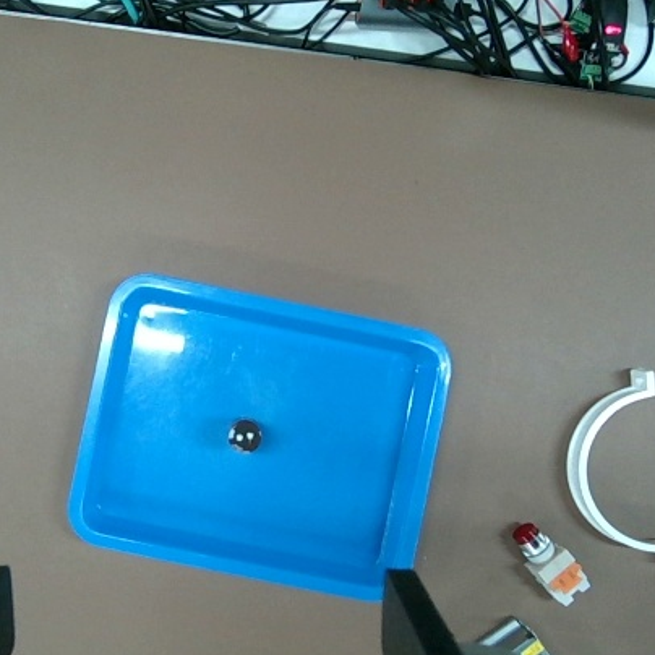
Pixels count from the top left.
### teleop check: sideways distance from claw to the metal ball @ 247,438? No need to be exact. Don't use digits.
right nineteen millimetres

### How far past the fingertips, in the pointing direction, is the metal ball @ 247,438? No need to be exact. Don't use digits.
four hundred seventeen millimetres

